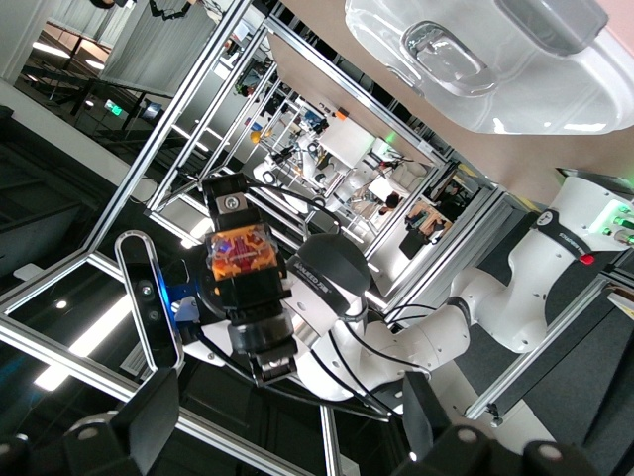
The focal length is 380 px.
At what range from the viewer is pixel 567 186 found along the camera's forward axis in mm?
832

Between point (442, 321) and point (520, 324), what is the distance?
157 millimetres

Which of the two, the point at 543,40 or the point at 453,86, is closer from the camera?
the point at 543,40

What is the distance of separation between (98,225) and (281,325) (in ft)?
4.728

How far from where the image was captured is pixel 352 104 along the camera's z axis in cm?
230.1

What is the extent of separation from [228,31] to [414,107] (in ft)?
2.643

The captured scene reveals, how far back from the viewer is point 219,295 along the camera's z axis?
0.998 feet

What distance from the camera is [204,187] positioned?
29.2cm

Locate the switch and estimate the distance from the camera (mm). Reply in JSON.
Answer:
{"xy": [241, 252], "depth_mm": 278}

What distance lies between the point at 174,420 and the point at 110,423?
0.037 meters

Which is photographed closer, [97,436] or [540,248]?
[97,436]

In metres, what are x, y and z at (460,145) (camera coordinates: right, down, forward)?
(0.491, -0.329, 1.333)

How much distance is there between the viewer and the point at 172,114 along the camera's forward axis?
1464 mm

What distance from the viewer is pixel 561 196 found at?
0.839 metres

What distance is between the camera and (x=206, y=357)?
0.357 m

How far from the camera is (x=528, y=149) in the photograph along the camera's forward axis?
91.0 centimetres

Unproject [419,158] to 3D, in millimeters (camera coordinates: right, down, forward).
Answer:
(624, -508, 2391)
